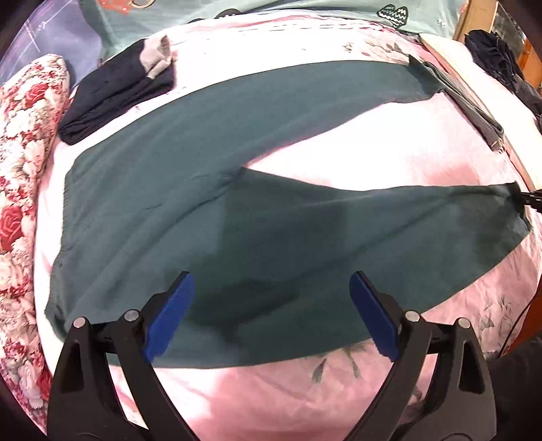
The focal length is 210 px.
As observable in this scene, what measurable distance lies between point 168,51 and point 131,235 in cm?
31.5

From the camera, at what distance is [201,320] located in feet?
0.450

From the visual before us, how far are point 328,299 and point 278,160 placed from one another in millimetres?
133

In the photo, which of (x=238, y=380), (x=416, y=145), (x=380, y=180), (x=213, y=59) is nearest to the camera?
(x=238, y=380)

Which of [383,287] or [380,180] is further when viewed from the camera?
[380,180]

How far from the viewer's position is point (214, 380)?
0.122 metres

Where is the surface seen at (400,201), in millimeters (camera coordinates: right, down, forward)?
(128, -15, 176)

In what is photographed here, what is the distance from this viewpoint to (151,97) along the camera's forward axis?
24.5 cm

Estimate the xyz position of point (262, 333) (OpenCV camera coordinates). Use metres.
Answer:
(-0.006, 0.085, 0.135)

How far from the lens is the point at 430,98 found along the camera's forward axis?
26.1cm

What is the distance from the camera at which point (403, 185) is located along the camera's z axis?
0.187 meters

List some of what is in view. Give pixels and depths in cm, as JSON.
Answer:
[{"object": "pink bed", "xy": [390, 149], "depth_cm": 20.7}, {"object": "pants", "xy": [176, 190], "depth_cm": 18.1}]

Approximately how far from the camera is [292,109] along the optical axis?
0.222 m

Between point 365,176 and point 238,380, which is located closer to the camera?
point 238,380

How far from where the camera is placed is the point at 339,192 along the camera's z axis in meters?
0.183

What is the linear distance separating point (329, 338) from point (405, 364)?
10.1 centimetres

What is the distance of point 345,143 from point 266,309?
0.183 m

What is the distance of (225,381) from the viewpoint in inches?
4.81
